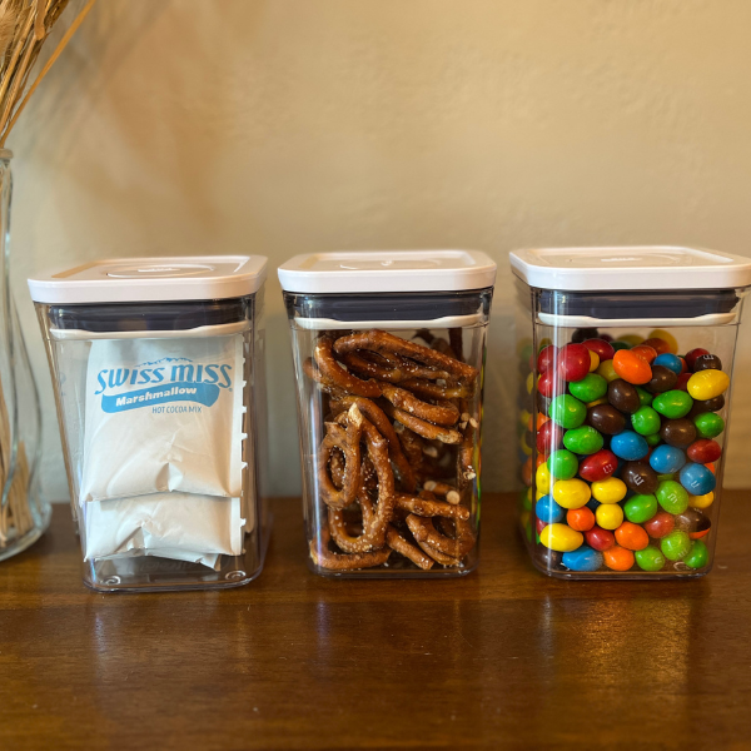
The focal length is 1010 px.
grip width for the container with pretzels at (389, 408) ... 3.5 inches
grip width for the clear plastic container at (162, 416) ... 4.0 inches
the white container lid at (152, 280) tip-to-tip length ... 4.4 inches
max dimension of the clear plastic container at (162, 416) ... 6.5 inches
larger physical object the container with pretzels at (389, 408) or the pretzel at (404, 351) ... The container with pretzels
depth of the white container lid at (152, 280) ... 18.4 inches
